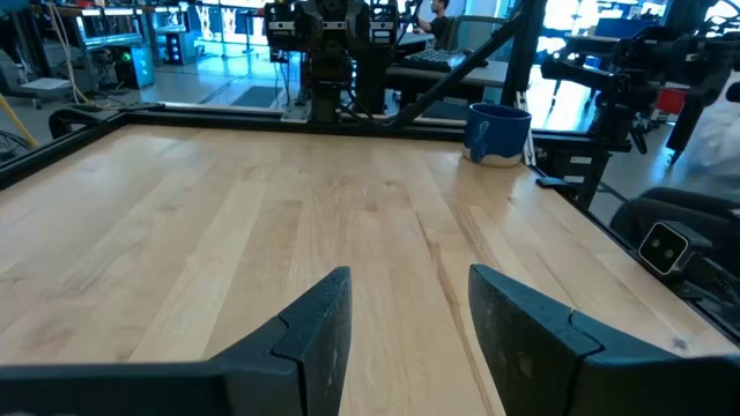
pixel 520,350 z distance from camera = 3.0 inches
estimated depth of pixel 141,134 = 25.2 inches
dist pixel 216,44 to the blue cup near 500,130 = 188.2 inches
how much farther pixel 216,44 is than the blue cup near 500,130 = 152.3 inches
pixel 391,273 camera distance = 13.7 inches
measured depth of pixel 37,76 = 137.9 inches
